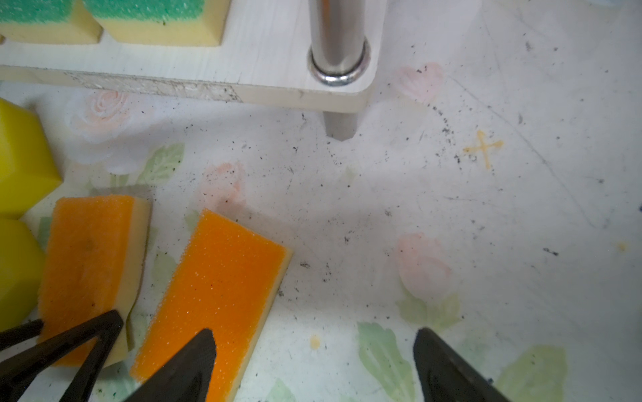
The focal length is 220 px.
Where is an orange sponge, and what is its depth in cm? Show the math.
Pixel: (230, 271)
Edge pixels: (166, 292), (259, 333)
Apparent size = sqrt((259 - 166)^2 + (333 - 292)^2) = 102 px
Physical size ≈ 7.3 cm
Depth = focal length * physical size / apparent size = 220 * 7.3 / 102 = 15.7 cm
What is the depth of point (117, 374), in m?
0.176
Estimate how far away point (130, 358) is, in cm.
17.7
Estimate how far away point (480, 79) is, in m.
0.167
